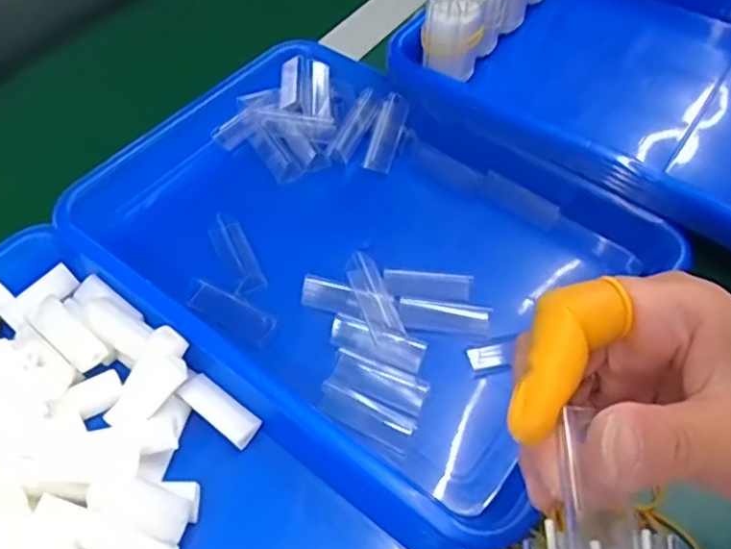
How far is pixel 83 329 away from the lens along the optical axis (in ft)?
1.16

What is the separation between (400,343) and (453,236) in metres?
0.12

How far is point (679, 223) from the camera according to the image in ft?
1.37

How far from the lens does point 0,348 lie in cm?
33.6

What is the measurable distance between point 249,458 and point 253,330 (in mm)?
75

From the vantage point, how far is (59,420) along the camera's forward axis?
0.34m

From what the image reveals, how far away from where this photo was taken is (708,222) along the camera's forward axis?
1.333 feet

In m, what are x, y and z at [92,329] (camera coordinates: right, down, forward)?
(-0.150, 0.030, 0.355)

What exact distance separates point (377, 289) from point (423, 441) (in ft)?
0.29

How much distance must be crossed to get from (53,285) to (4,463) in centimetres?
12.3

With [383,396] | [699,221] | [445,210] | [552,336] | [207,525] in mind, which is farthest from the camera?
[445,210]

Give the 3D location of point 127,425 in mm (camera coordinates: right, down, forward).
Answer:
(-120, 76, 326)

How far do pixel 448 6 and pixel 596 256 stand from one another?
197mm

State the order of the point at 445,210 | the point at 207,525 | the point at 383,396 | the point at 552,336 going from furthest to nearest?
the point at 445,210 → the point at 383,396 → the point at 207,525 → the point at 552,336

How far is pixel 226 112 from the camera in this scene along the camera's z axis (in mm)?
473

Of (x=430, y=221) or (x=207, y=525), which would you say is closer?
(x=207, y=525)

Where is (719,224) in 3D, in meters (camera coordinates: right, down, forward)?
(0.214, -0.030, 0.403)

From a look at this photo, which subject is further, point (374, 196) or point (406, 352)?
point (374, 196)

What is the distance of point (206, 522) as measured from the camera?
32.2 centimetres

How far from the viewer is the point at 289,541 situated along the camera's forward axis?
12.65 inches

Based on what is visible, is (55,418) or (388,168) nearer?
(55,418)

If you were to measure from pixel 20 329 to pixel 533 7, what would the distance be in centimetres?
47.3

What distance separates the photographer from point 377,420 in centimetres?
34.9
